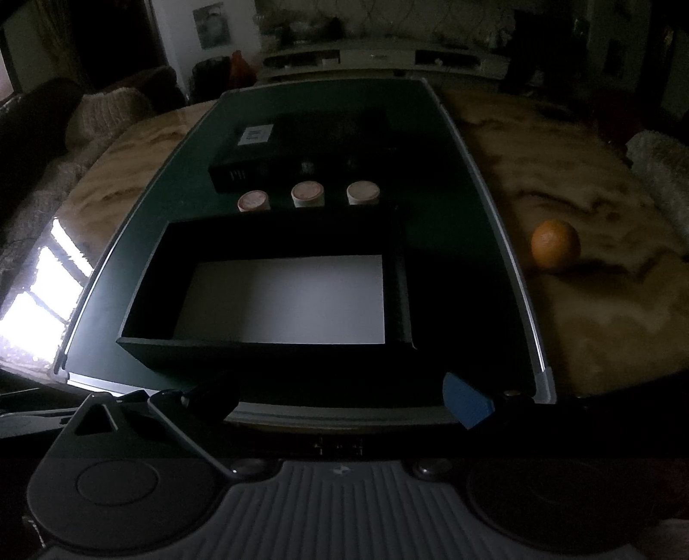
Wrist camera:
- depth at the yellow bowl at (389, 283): Yellow bowl not visible.
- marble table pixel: (603, 259)
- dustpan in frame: No.
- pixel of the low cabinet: (379, 58)
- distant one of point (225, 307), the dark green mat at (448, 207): The dark green mat at (448, 207).
